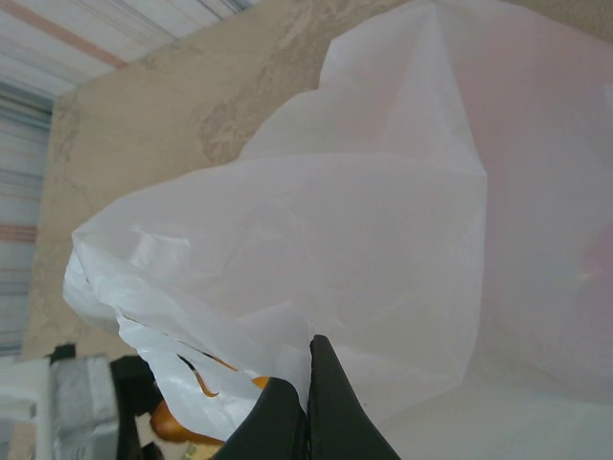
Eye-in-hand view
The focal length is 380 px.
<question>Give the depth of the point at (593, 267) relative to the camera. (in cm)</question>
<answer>Estimated at 23.1 cm.</answer>
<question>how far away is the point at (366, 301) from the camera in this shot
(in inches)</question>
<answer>12.1 in from the camera.</answer>
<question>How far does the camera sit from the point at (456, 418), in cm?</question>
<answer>That's 26.5 cm.</answer>
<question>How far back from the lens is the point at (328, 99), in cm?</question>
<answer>Looks like 35.7 cm.</answer>
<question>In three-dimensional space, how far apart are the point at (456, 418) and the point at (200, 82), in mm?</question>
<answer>Estimated: 460 mm.</answer>
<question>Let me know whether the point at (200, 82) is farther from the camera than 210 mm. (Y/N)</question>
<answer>Y</answer>
